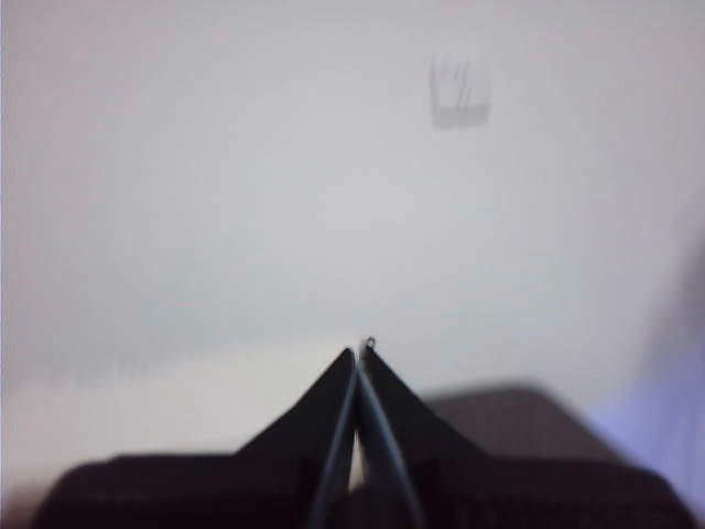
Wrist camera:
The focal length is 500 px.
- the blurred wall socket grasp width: 0.090 m.
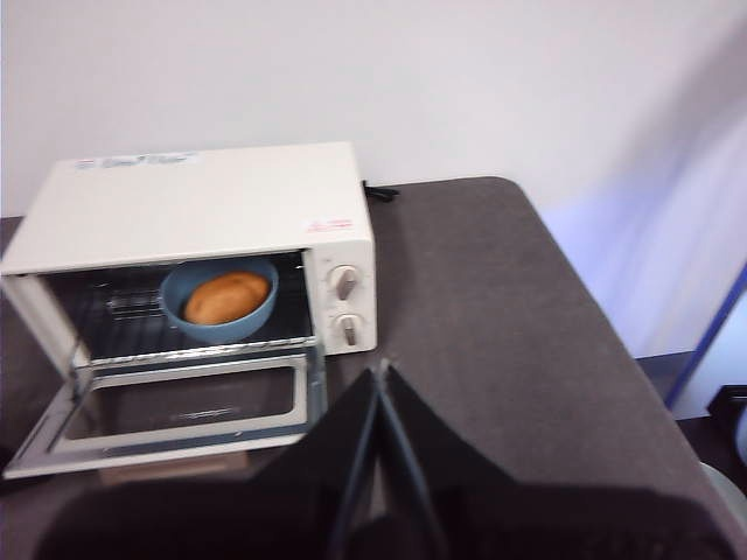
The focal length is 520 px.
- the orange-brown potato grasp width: 0.051 m.
